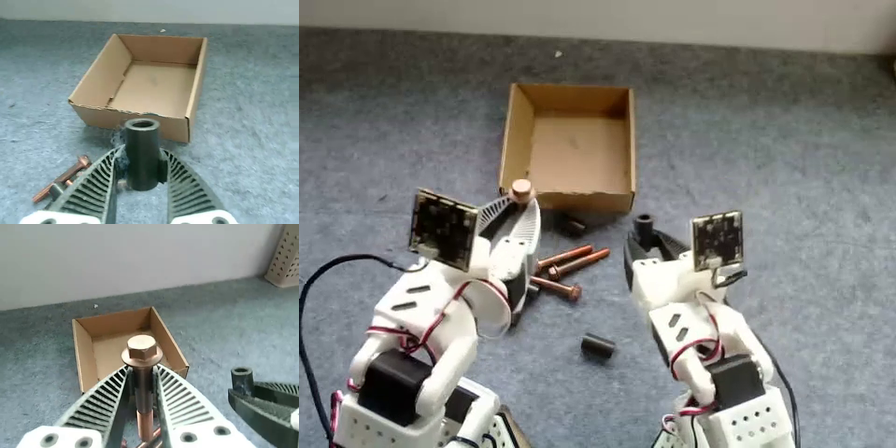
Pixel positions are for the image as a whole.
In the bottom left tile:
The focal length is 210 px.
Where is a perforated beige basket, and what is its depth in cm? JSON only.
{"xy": [286, 259], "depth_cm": 55.2}
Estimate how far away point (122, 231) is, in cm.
42.2
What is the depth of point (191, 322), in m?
0.46
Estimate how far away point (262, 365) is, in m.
0.38
